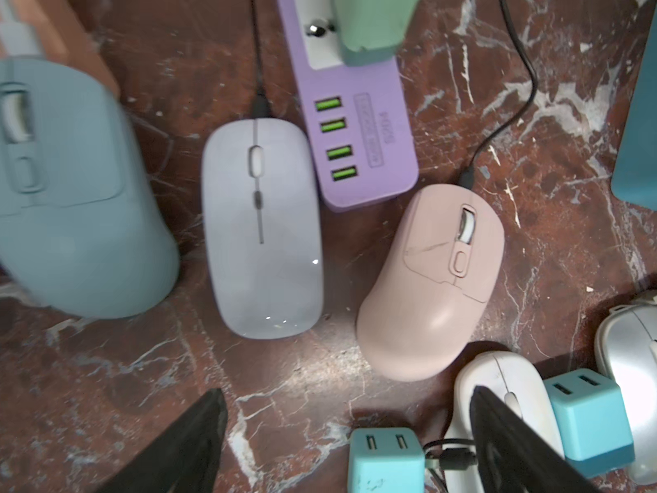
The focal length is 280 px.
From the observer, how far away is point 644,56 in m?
0.16

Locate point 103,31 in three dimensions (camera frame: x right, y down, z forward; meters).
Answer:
(-0.119, -0.108, 0.156)

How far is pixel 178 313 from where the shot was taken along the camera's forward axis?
6.53 inches

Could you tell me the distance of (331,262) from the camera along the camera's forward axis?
0.17 m

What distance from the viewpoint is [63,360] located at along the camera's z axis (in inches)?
6.54

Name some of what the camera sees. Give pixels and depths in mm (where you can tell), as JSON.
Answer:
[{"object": "purple power strip", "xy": [360, 140], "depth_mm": 133}, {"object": "pink wireless mouse", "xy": [429, 281], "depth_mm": 135}, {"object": "black cable", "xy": [512, 122]}]

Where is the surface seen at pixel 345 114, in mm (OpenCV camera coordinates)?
(9, -59, 131)

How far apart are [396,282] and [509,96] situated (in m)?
0.13

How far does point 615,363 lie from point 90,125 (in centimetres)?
29.4

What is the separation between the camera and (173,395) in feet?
0.55

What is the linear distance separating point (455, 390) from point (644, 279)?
0.15 m

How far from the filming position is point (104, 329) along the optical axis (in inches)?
6.51

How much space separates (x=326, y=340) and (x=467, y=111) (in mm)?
157

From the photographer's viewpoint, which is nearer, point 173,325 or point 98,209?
point 98,209

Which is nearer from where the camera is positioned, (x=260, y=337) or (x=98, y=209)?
(x=98, y=209)

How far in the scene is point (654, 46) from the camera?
0.16 metres

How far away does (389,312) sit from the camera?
0.462ft
